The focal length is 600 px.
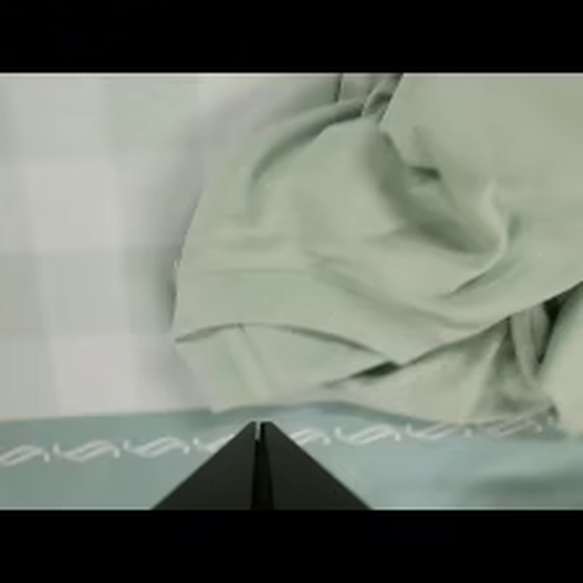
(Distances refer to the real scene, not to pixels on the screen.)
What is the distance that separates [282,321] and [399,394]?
0.237 feet

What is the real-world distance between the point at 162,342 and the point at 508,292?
167 mm

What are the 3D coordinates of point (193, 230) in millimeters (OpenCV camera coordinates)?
(-28, -45, 286)

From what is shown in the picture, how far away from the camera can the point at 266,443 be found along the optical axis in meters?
0.174

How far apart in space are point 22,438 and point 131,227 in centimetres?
12.7

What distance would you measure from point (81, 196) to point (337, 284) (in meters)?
0.130

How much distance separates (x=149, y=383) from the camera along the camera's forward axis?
307 millimetres

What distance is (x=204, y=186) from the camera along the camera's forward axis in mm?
282

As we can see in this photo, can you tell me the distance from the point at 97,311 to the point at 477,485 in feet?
0.731

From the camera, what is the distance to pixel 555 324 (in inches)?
11.28

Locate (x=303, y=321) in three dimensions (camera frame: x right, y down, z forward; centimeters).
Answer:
(2.5, -0.1, 30.0)

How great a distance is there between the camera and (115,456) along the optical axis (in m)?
0.317

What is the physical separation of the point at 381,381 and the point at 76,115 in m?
0.195

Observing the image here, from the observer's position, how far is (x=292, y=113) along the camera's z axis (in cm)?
27.4

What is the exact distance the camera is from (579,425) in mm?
300

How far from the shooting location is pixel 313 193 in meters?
0.284

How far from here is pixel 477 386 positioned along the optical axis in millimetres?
297

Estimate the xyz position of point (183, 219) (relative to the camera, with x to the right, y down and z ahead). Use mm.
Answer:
(-33, -50, 285)
